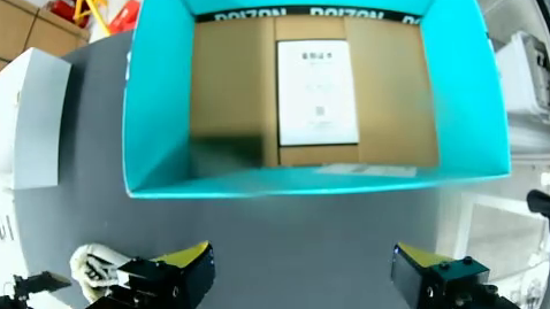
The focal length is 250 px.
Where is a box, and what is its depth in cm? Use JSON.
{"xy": [316, 86], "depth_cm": 34.4}
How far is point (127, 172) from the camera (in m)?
0.19
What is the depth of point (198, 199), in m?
0.35
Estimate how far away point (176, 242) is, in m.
0.35
